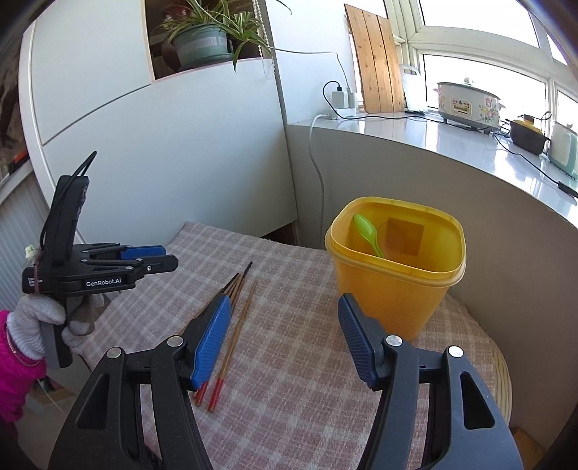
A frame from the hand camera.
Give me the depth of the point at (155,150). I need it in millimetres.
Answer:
411 millimetres
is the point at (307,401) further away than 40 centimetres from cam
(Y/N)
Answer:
N
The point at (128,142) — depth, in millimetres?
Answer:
365 millimetres
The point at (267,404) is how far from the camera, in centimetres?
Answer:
20.3 centimetres
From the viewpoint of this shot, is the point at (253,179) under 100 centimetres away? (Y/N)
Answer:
Y
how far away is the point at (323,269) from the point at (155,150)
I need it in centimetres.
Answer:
43.5 centimetres
